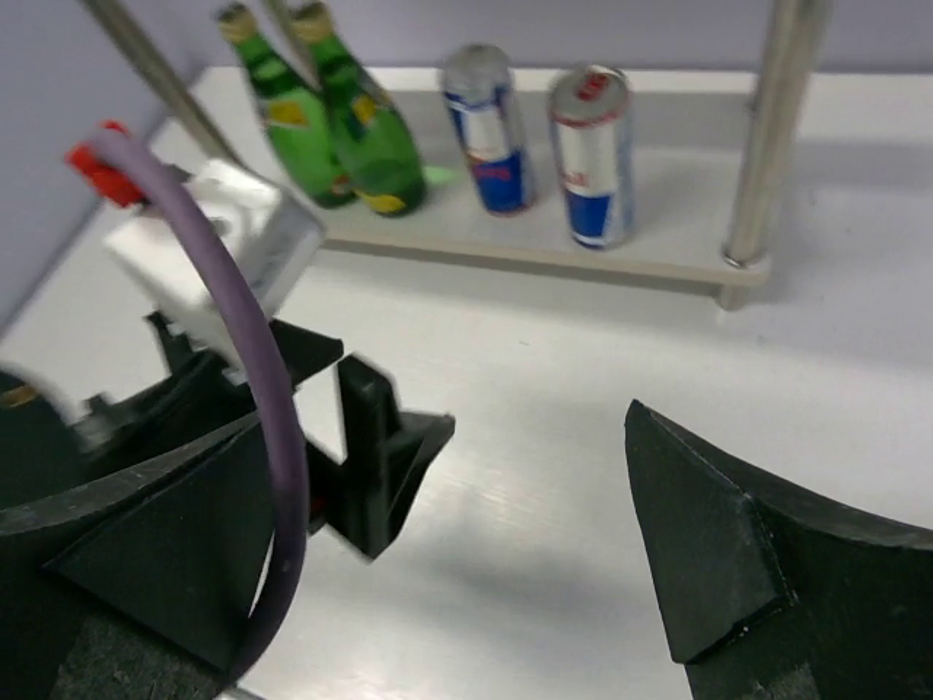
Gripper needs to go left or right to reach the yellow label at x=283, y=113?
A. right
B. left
B
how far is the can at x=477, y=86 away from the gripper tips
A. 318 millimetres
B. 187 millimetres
A
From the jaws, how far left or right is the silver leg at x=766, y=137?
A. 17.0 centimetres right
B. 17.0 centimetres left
A
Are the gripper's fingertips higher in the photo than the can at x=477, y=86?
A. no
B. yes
A
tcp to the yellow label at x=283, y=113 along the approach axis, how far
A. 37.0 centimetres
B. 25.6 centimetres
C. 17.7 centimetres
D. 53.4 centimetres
A
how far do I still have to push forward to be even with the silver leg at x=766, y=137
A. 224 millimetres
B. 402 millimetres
A
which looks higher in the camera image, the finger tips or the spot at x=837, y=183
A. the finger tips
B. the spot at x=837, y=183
B
